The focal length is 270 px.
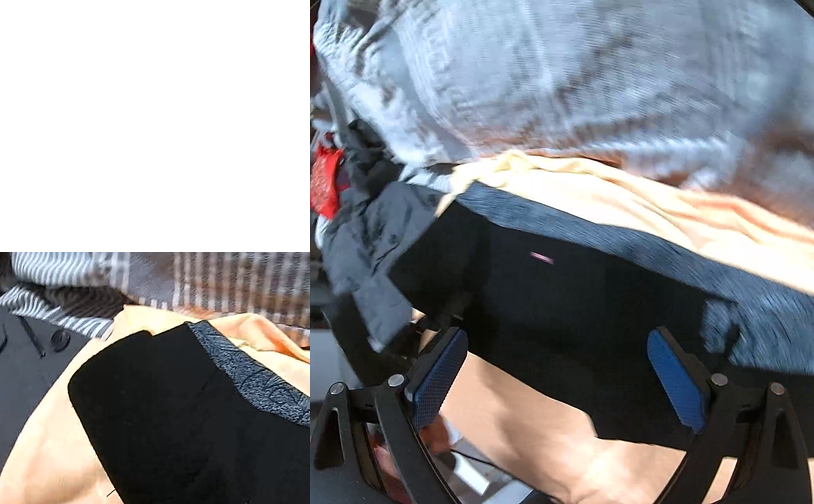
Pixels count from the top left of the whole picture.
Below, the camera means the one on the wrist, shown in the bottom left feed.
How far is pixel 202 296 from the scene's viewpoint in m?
0.272

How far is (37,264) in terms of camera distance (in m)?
0.345

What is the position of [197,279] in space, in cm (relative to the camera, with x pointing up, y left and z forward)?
(9.9, -3.8, 26.5)

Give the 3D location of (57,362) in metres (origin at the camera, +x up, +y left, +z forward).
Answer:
(0.018, 0.098, 0.265)

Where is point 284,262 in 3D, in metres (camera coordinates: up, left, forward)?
(0.106, -0.104, 0.208)

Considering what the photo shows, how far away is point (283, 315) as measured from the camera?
0.787ft

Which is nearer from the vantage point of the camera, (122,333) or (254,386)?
(254,386)

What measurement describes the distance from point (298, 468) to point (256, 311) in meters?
0.165

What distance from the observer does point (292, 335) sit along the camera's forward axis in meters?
0.242

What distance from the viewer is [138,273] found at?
0.284 metres

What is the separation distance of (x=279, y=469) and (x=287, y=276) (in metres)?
0.166

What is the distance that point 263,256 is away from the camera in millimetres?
216

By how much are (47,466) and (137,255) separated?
220 mm

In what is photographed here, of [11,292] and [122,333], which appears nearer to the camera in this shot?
[122,333]

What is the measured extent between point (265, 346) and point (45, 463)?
0.211 meters

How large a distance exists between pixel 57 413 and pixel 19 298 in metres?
0.277

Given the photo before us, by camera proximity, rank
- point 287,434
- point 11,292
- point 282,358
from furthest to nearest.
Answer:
point 11,292, point 282,358, point 287,434

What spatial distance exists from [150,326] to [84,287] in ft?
0.358

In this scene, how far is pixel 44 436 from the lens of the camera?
0.636ft

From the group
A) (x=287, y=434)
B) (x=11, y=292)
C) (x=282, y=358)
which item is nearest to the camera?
(x=287, y=434)

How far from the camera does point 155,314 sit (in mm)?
289

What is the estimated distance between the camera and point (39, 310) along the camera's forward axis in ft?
1.214

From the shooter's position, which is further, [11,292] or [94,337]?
[11,292]
